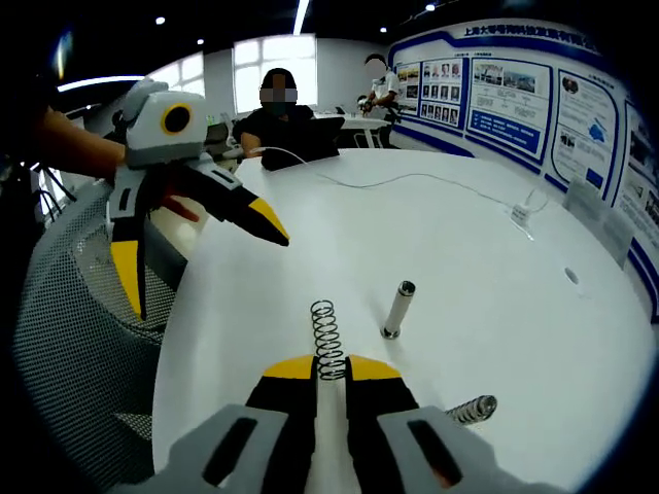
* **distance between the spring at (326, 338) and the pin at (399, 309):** 6.5 centimetres
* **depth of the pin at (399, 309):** 14.5 centimetres
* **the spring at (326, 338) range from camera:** 17.0 centimetres
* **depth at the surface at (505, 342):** 15.0 centimetres
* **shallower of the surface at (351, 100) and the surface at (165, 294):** the surface at (165, 294)
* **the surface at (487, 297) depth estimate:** 19.4 centimetres
